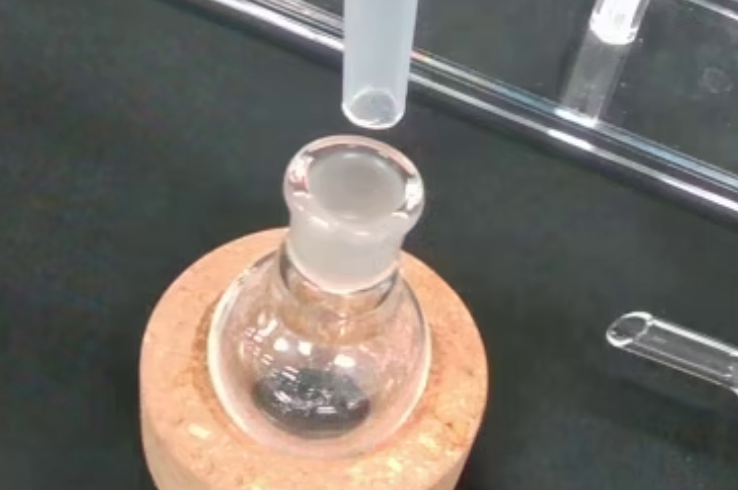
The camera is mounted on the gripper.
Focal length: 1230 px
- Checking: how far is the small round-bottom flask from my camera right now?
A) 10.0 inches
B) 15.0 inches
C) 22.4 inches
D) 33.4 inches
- A) 10.0 inches
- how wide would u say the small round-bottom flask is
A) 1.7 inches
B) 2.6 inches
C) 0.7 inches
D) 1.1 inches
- A) 1.7 inches
